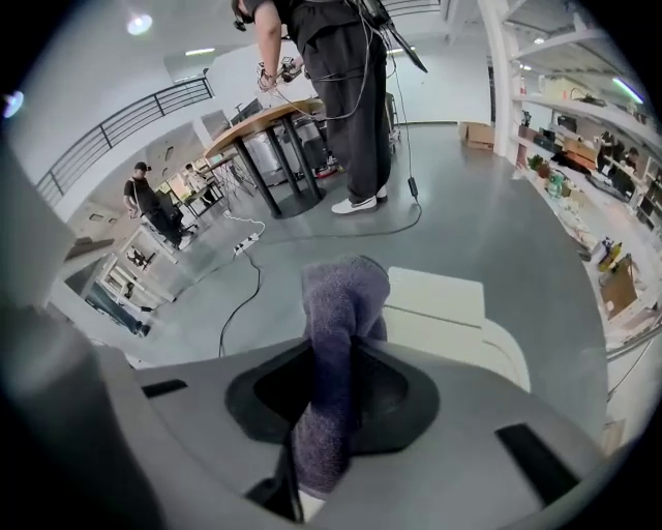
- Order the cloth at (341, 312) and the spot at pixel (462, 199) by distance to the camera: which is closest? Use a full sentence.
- Out of the cloth at (341, 312) and the spot at pixel (462, 199), closest to the camera is the cloth at (341, 312).
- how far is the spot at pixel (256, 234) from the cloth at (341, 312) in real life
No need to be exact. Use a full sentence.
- In the real scene, the cloth at (341, 312) and the spot at pixel (256, 234) are separated by 1.32 m, point to point.
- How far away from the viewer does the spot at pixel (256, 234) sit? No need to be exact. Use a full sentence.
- Relative to the camera, the spot at pixel (256, 234) sits at a depth of 1.21 m.
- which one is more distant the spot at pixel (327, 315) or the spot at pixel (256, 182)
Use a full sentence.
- Checking the spot at pixel (327, 315) against the spot at pixel (256, 182), the farther from the camera turns out to be the spot at pixel (256, 182).
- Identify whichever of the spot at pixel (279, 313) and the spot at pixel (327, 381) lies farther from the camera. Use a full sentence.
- When the spot at pixel (279, 313) and the spot at pixel (327, 381) are compared by camera distance, the farther is the spot at pixel (279, 313).
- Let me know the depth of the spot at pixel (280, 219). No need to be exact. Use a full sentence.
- From the viewpoint of this photo, the spot at pixel (280, 219) is 1.28 m away.
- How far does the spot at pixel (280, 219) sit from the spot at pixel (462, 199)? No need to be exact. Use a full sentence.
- The distance of the spot at pixel (462, 199) from the spot at pixel (280, 219) is about 1.36 m.
